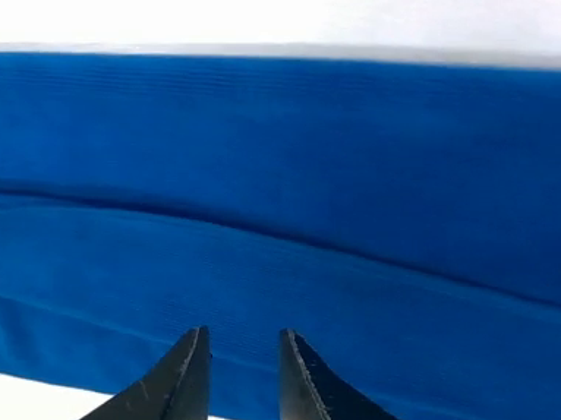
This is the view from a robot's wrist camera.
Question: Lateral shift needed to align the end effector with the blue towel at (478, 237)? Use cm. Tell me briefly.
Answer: Just about 6.7 centimetres to the right.

